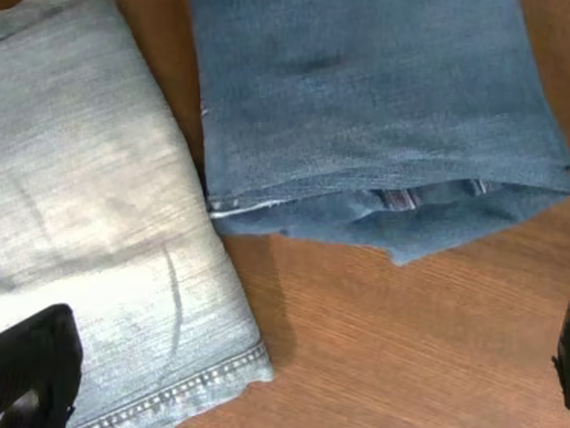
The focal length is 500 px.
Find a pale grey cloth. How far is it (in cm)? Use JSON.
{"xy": [49, 214], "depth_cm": 26.4}
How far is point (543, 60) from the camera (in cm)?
32.2
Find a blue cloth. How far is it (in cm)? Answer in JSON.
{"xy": [385, 145], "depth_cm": 25.0}
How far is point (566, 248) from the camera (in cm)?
30.5
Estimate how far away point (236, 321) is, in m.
0.274
